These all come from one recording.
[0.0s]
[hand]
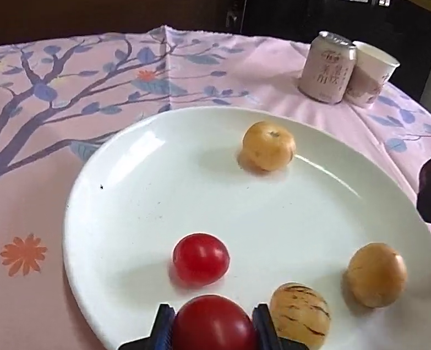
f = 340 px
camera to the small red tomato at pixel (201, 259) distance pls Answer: Looking through the camera, the small red tomato at pixel (201, 259) is about 175mm away.
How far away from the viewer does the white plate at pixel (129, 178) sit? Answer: The white plate at pixel (129, 178) sits 236mm from the camera.
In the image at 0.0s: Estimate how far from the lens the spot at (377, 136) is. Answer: From where the picture was taken, the spot at (377, 136) is about 400mm away.
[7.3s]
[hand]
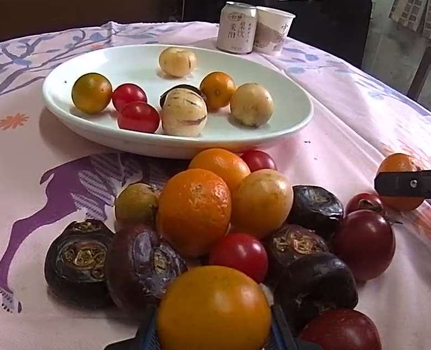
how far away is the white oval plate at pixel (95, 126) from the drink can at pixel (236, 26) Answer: The real-world distance between the drink can at pixel (236, 26) and the white oval plate at pixel (95, 126) is approximately 420mm.
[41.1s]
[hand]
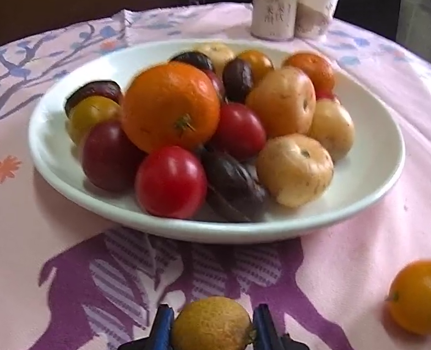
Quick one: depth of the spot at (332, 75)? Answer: The spot at (332, 75) has a depth from the camera of 256mm.
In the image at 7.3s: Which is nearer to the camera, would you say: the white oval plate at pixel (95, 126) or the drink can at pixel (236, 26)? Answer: Between the white oval plate at pixel (95, 126) and the drink can at pixel (236, 26), the one that comes first in depth is the white oval plate.
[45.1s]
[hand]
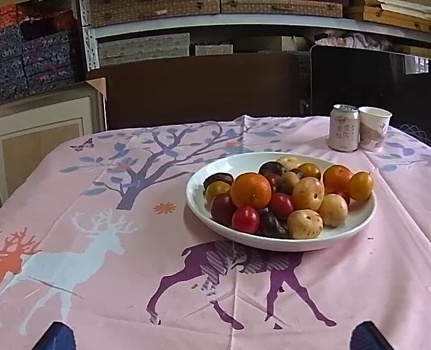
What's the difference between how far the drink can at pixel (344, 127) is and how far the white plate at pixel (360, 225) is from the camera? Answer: The distance from the camera to the drink can at pixel (344, 127) exceeds that to the white plate at pixel (360, 225) by 302mm.
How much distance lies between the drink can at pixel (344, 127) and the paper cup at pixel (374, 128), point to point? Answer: In the real scene, the drink can at pixel (344, 127) and the paper cup at pixel (374, 128) are separated by 68mm, point to point.
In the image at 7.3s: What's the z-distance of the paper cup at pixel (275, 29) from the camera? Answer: The distance between the lens and the paper cup at pixel (275, 29) is 573mm.
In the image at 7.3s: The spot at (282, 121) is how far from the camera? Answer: From the lens, the spot at (282, 121) is about 318mm away.
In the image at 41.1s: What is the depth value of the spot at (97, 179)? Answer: The estimated depth of the spot at (97, 179) from the camera is 169mm.
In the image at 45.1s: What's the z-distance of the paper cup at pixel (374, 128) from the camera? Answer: Seen from the camera, the paper cup at pixel (374, 128) lies at a depth of 653mm.
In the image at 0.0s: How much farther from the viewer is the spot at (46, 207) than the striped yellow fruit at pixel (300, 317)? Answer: The depth of the spot at (46, 207) exceeds that of the striped yellow fruit at pixel (300, 317) by 79mm.
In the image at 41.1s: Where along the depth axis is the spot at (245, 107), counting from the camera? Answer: The z-distance from the camera to the spot at (245, 107) is 178mm.
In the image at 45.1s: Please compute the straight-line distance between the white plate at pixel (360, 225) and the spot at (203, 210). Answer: Taking depth into account, the white plate at pixel (360, 225) and the spot at (203, 210) are 204mm apart.
